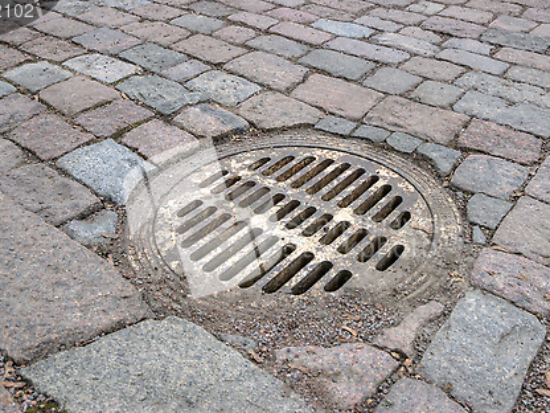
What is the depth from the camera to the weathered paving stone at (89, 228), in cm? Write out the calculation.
Edge pixels: (64, 232), (117, 214)
Real span across the view ≈ 24.4 cm
Span in the image = sqrt((117 - 64)^2 + (232 - 214)^2) = 56 px
Focal length ≈ 520 px
Depth = focal length * real span / span in the image = 520 * 24.4 / 56 = 226.6 cm
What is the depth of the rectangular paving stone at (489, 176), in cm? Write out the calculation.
Edge pixels: (456, 168), (524, 182)
Real span across the view ≈ 34.5 cm
Span in the image = sqrt((524 - 456)^2 + (182 - 168)^2) = 69 px
Depth = focal length * real span / span in the image = 520 * 34.5 / 69 = 260.0 cm
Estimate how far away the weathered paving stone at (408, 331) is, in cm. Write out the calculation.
Edge pixels: (381, 347), (443, 305)
Real span across the view ≈ 26.7 cm
Span in the image = sqrt((443 - 381)^2 + (347 - 305)^2) = 75 px
Depth = focal length * real span / span in the image = 520 * 26.7 / 75 = 185.1 cm
